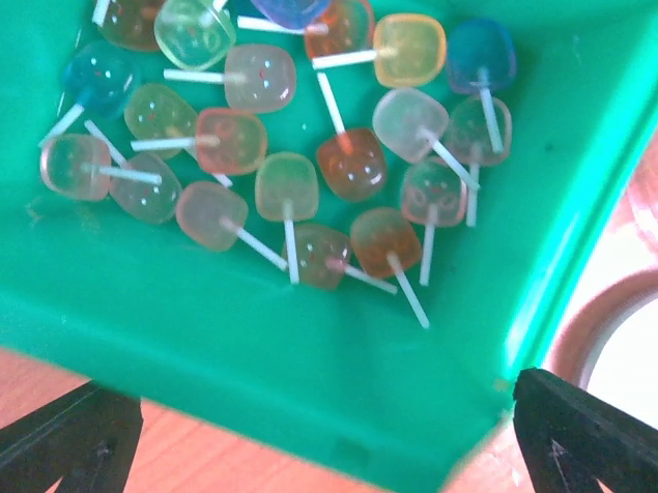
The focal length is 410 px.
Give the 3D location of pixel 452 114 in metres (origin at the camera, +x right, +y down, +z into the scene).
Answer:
(0.040, -0.043, 0.131)

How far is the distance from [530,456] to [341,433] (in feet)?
0.15

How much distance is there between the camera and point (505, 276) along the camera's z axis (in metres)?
0.11

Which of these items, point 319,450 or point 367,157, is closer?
point 319,450

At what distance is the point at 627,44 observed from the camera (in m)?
0.10

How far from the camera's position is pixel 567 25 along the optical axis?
0.368 feet

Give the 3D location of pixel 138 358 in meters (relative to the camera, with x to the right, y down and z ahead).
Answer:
(-0.036, 0.021, 0.075)

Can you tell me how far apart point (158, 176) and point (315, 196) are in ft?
0.17

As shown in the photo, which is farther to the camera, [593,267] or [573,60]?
[593,267]

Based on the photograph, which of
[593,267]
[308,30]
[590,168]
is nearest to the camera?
[590,168]

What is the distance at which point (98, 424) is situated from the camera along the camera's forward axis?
0.08 m

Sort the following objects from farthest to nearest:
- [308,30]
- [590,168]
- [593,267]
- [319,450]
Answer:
[593,267]
[308,30]
[590,168]
[319,450]

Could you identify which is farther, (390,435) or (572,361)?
(572,361)

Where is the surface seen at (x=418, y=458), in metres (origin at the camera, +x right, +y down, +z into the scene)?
(0.017, 0.039, 0.075)

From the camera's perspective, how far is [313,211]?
135 mm

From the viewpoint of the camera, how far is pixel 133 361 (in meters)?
0.07

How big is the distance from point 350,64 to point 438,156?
0.04m

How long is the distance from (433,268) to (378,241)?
0.070 feet

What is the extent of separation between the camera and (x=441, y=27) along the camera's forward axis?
12.6 centimetres

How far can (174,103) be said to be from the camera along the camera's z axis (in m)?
0.13

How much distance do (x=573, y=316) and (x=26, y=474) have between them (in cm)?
16.0

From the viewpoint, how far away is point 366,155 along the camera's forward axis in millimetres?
132

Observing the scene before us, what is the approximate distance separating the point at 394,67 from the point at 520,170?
0.05 m
